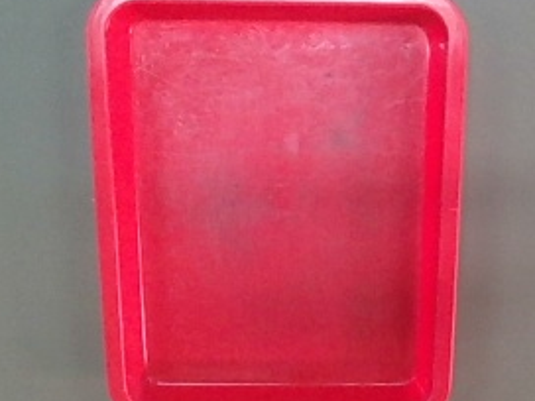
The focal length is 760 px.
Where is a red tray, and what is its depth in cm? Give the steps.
Pixel: (278, 124)
Opposite edges: (97, 206), (459, 206)
Apparent size = 459 - 97 = 362 px
Real size ≈ 26.5 cm
Distance = focal length × real size / apparent size = 760 × 26.5 / 362 = 55.6 cm
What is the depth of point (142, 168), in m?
0.574
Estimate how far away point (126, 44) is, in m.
0.549
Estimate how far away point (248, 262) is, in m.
0.594
